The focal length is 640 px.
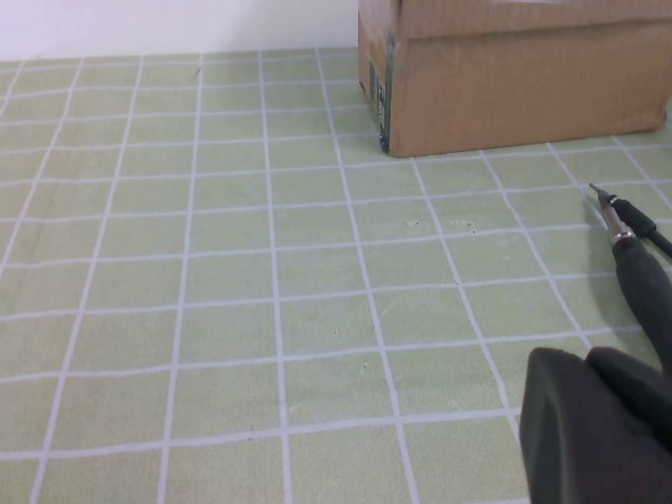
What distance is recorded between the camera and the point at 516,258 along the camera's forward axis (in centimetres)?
35.4

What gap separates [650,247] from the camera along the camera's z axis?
14.21 inches

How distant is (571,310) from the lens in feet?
1.06

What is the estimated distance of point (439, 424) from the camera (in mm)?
274

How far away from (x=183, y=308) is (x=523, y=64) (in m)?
0.25

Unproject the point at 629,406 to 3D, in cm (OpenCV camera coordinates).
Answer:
(4.1, 2.0, 8.9)

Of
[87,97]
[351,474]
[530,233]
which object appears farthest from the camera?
[87,97]

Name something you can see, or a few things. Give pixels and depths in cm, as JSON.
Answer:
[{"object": "screwdriver", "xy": [643, 285], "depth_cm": 31.7}]

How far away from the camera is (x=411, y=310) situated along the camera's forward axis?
325mm

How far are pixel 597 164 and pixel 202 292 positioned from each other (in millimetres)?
272

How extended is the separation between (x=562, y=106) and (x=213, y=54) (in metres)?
0.30

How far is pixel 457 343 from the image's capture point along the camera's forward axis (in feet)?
1.01

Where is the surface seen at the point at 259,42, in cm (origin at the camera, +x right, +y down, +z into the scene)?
(-6.3, -19.4, 55.6)

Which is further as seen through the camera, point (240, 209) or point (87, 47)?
point (87, 47)

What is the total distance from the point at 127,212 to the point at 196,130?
101mm

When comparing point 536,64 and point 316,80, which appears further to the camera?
point 316,80

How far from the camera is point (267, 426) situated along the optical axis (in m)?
0.27

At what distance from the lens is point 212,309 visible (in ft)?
1.07
